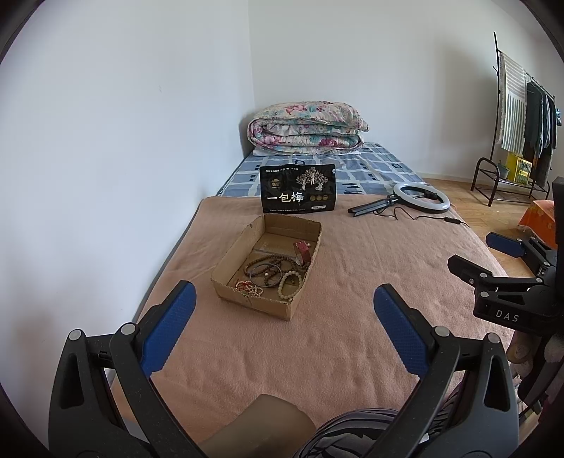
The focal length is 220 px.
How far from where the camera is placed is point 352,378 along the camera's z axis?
267mm

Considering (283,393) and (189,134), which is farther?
(189,134)

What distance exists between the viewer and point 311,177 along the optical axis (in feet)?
2.13

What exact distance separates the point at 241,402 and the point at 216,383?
0.05 meters

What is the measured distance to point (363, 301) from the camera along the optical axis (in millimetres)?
393

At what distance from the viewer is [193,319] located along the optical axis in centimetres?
37.6

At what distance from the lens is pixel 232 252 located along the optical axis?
0.47 m

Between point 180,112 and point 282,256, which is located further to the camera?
point 180,112

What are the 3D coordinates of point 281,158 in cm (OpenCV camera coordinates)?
(-0.8, -38.4, 125.6)

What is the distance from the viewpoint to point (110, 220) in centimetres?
33.4

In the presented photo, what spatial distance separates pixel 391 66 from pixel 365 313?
6.080ft

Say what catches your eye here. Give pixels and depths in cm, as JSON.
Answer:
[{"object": "big pink blanket", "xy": [317, 334], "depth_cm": 34.6}, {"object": "cardboard box", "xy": [246, 302], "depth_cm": 37.4}, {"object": "jewelry", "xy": [271, 278], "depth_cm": 45.9}]

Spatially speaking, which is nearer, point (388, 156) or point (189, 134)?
point (189, 134)

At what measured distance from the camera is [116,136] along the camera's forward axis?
0.32m

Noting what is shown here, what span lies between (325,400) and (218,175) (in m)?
0.90

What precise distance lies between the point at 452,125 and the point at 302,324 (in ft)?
7.20

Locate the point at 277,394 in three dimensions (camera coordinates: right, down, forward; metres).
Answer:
(-0.009, 0.262, 0.257)

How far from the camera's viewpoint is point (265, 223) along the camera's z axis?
0.59m
